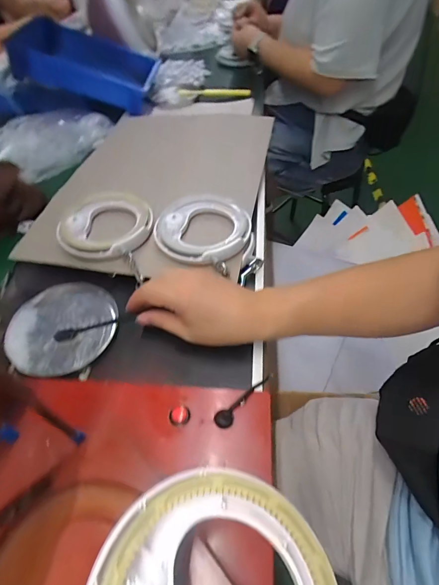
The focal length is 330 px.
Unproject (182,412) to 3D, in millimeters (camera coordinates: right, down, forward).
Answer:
(-33, 107, 298)

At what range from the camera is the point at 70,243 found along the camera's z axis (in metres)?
0.456

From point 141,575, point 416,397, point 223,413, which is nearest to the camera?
point 141,575

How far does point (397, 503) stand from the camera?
1.270 feet

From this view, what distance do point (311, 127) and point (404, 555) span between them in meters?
0.971

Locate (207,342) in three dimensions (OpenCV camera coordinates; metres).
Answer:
(-0.013, 0.055, 0.364)

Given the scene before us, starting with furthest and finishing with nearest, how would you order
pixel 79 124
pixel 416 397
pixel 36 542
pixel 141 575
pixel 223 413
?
pixel 79 124 > pixel 416 397 > pixel 223 413 > pixel 36 542 > pixel 141 575

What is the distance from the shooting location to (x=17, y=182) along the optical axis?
1.900ft

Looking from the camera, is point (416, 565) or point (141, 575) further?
point (416, 565)

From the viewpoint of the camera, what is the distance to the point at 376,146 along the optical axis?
1.002 m

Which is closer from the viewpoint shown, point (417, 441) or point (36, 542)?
point (36, 542)

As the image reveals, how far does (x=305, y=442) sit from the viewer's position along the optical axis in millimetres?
494

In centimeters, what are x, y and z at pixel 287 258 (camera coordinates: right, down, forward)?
(19.4, -9.7, 95.7)

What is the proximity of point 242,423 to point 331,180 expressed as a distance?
97.1 cm

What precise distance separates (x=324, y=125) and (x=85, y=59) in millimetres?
634

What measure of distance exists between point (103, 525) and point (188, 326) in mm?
180

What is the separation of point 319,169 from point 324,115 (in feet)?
0.504

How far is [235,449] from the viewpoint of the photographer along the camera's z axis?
0.284 meters

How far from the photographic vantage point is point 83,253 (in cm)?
44.8

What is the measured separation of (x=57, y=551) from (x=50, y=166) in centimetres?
64.6

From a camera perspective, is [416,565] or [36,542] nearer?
[36,542]

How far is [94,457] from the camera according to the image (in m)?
0.257

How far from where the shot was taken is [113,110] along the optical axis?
787 millimetres
